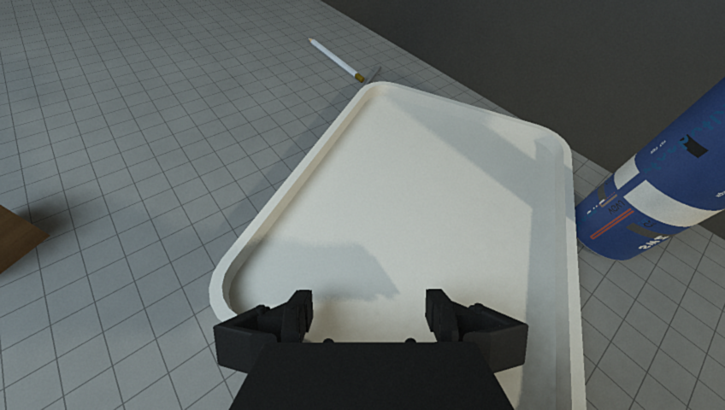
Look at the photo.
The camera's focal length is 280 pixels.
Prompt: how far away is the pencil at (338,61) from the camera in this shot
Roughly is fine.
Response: around 14 inches

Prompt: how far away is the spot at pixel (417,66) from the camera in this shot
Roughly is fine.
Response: around 15 inches

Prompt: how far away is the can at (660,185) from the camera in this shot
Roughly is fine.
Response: around 7 inches

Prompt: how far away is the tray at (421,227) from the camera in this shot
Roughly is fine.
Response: around 9 inches

